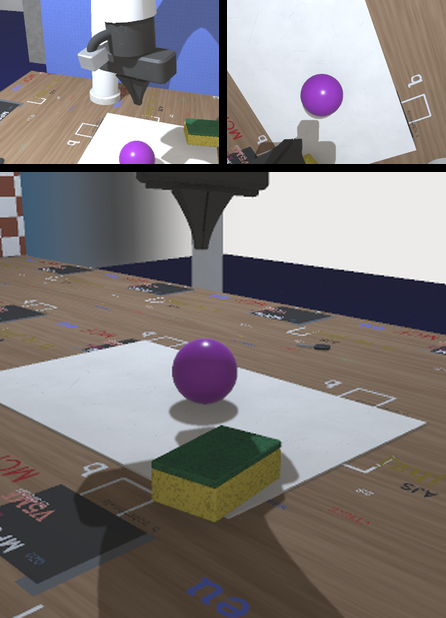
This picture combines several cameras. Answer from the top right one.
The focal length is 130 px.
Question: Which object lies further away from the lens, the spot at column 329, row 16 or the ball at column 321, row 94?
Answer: the spot at column 329, row 16

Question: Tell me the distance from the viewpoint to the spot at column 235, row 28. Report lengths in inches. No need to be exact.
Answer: approx. 9 inches

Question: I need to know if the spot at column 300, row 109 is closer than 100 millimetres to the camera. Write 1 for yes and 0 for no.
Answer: 0

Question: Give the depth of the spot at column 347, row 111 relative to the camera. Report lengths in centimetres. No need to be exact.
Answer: approx. 25 centimetres

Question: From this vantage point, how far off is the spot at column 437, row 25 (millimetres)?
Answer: approx. 208 millimetres

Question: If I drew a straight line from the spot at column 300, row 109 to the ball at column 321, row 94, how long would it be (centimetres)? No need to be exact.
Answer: approx. 10 centimetres

